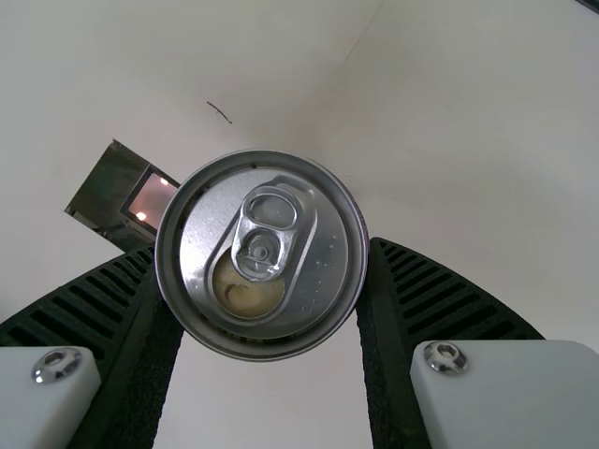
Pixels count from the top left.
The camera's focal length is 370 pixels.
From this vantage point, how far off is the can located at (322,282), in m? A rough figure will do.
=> about 0.10 metres
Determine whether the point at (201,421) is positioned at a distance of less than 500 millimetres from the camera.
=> yes
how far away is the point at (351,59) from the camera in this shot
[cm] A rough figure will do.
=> about 25 centimetres
